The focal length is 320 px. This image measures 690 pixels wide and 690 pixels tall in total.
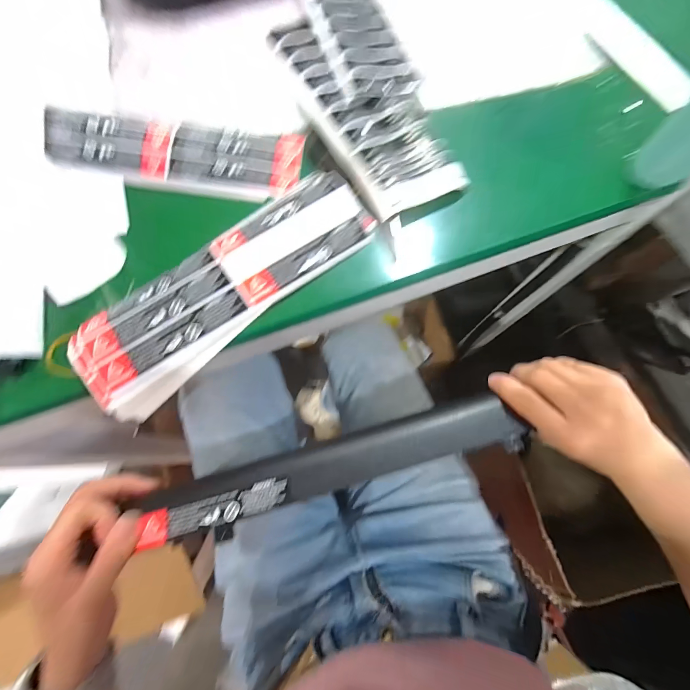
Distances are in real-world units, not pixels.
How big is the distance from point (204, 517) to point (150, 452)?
60.1cm

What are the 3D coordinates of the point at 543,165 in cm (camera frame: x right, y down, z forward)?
(22.1, -20.0, 35.7)

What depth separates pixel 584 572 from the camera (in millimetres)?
757

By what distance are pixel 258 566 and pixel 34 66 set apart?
2.373 feet

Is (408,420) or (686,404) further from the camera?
(686,404)

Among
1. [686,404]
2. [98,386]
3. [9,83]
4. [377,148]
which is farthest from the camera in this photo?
[686,404]

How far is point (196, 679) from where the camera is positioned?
792 mm

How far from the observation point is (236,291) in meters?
0.256

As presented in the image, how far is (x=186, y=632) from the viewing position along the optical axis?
0.812 metres

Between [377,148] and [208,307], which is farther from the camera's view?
[377,148]

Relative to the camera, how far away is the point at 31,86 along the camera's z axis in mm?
434

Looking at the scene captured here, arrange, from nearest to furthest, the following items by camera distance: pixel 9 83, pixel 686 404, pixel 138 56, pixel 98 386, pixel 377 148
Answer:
pixel 98 386 → pixel 377 148 → pixel 138 56 → pixel 9 83 → pixel 686 404

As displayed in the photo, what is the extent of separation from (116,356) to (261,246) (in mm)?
138

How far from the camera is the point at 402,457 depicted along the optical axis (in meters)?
0.262

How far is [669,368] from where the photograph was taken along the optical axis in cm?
109.9

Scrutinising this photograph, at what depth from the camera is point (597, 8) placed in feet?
1.285

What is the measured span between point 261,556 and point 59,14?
0.824m

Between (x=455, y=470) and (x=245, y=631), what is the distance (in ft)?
0.986

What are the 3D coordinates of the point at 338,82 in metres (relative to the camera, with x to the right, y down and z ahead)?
(-0.006, -0.266, 0.324)

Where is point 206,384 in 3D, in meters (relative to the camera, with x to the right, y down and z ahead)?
(-0.183, 0.052, 0.422)

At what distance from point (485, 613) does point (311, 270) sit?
1.213ft

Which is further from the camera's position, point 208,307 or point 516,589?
point 516,589

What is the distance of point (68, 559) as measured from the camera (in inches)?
8.97
